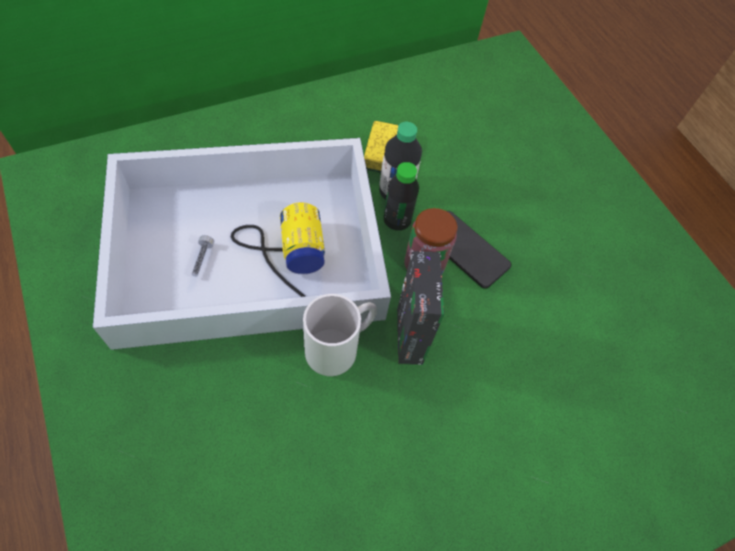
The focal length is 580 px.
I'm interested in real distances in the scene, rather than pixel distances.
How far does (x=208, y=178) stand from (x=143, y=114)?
1.153 feet

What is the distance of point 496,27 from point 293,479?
227.2cm

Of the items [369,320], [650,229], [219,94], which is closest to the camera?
[369,320]

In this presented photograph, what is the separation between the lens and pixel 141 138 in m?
1.022

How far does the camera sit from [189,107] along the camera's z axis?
1236mm

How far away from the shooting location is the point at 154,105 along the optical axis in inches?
46.98

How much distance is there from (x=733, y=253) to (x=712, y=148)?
0.427m

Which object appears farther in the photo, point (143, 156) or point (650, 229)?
point (650, 229)

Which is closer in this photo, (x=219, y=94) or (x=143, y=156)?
(x=143, y=156)

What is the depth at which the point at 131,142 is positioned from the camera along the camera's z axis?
101.5cm

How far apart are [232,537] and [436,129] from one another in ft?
2.507

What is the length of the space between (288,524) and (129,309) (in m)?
0.387

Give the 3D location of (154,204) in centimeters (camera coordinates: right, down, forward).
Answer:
(-35.1, -11.7, 95.0)

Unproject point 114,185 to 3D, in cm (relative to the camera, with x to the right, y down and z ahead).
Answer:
(-38.4, -13.6, 87.5)

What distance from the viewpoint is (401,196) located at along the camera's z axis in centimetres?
88.5

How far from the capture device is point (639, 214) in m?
1.018

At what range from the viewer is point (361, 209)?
92.5 cm

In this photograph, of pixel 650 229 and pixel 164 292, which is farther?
pixel 650 229

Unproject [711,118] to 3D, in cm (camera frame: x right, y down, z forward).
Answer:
(124.9, -56.9, 209.2)

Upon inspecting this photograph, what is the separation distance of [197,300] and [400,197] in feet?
1.130

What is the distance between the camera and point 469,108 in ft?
3.668

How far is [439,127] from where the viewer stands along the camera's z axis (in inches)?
42.83

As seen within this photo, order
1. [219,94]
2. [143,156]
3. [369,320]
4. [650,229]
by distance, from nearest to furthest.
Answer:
[369,320] < [143,156] < [650,229] < [219,94]
